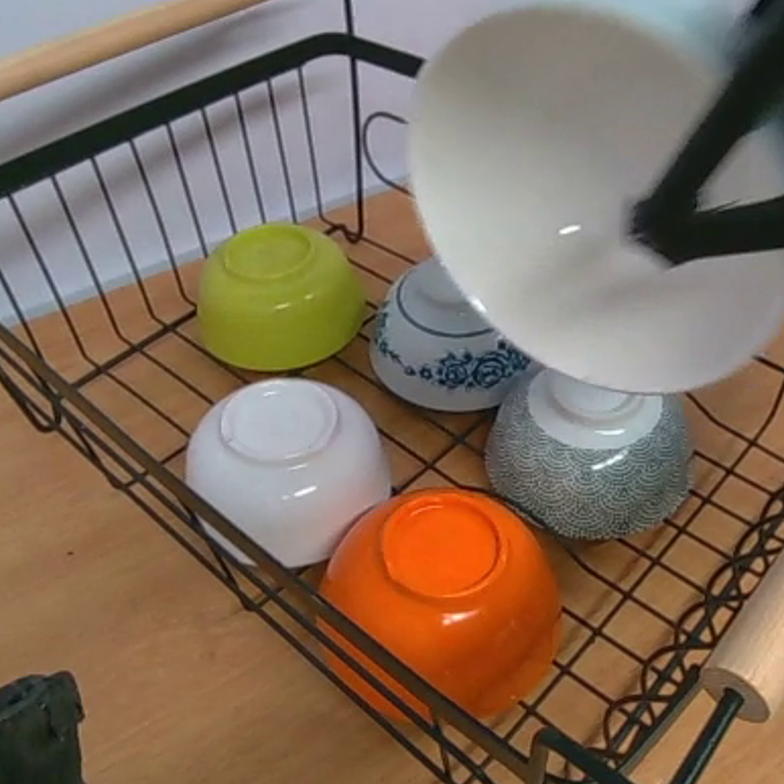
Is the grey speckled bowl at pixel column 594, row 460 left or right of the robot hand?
Right

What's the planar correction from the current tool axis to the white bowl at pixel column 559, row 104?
1.0 inches right, then 2.4 inches up

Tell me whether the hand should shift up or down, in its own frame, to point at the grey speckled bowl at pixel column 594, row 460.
Down

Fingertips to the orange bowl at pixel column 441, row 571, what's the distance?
9.7 inches

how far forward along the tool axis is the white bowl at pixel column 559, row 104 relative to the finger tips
6.2 inches

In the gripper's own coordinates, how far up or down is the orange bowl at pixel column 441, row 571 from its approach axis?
5.0 inches down

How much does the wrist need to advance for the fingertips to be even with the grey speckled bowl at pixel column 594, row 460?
11.3 inches

